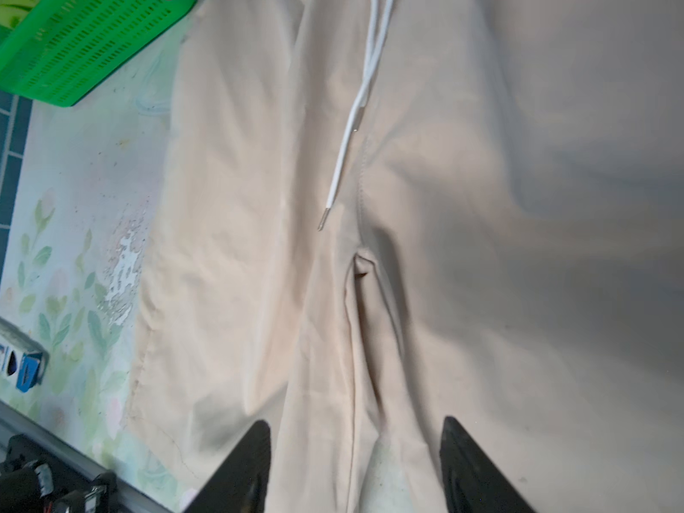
Let me know the depth of the bright green basket. No need to be exact. 15 inches.
How much farther away does the spot at pixel x=123, y=192 sit than the spot at pixel x=242, y=319? No need to be exact. 4 inches.
